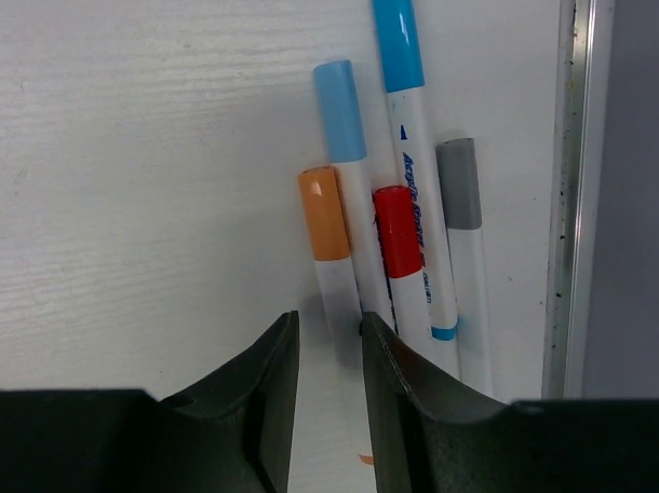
- Which sits further from the lens, pixel <568, 222> or pixel <313, 282>?
1. pixel <313, 282>
2. pixel <568, 222>
- 2.
- Could you figure out which of pixel <386, 414> and pixel <340, 395> is farther away?
1. pixel <386, 414>
2. pixel <340, 395>
- 2.
- Tell me if pixel <540, 183> is nearer to the camera than 4 in.
1. No
2. Yes
- 1.
- Which is further off, pixel <532, 203> or pixel <182, 451>?
1. pixel <532, 203>
2. pixel <182, 451>
- 1.
